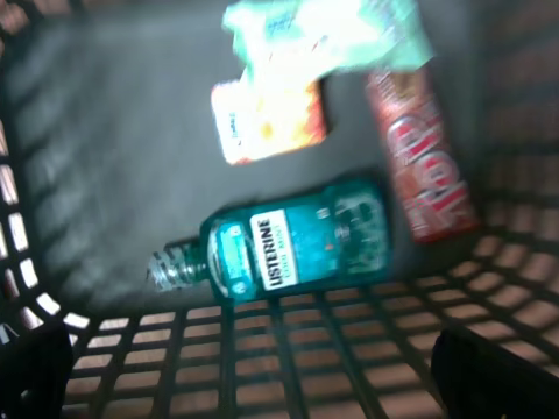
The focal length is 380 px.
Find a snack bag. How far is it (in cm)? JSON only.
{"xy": [426, 179], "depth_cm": 28.7}
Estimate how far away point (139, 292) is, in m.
0.305
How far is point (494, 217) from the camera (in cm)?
28.5
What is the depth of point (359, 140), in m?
0.298
